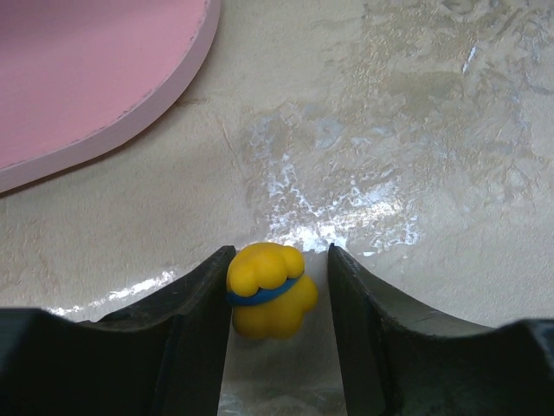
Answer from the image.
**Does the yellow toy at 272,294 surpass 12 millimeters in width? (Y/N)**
Y

